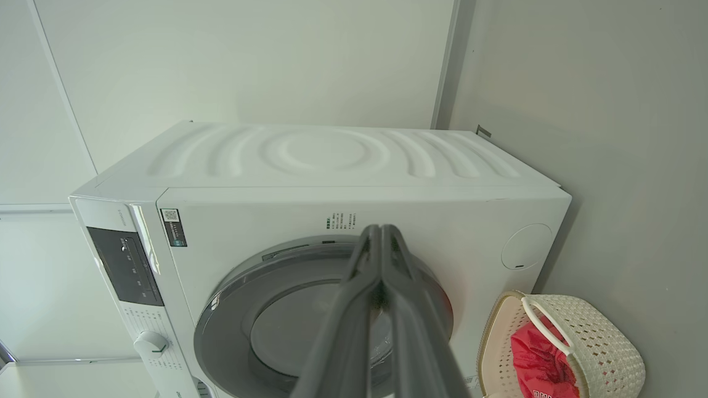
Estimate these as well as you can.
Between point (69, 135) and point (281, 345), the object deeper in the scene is point (69, 135).
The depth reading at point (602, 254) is four hundred forty-eight millimetres.
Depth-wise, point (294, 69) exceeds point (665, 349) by five hundred eighty-one millimetres.
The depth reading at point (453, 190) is four hundred ninety-seven millimetres.
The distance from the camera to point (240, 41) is nine hundred millimetres.
